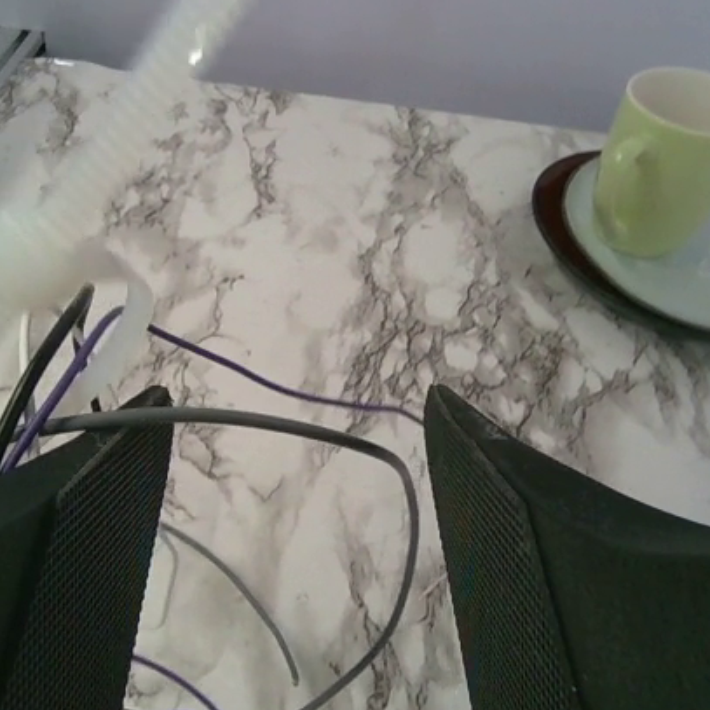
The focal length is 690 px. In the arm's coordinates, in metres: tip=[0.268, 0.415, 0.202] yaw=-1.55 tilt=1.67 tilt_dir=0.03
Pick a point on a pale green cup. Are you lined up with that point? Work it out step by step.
Pale green cup: at (665, 168)
Spot straight below the gripper: (242, 687)
Error right in the image ≈ 0.229 m
Error up in the image ≈ 0.262 m
Image right, in the arm's axes = (cos(yaw), sin(yaw)) = (cos(-1.55), sin(-1.55)) = (0.021, -1.000)
Image up, in the arm's axes = (-sin(yaw), cos(yaw)) = (1.000, 0.021)
Move = error right · image right + error up · image up = 0.229 · (0.021, -1.000) + 0.262 · (1.000, 0.021) = (0.267, -0.223) m
Goal = tip + move = (0.268, 0.415) + (0.267, -0.223) = (0.535, 0.192) m
Length of the move = √(0.267² + (-0.223)²) = 0.348 m
Lined up (within 0.02 m)? 0.348 ≥ 0.02, so no
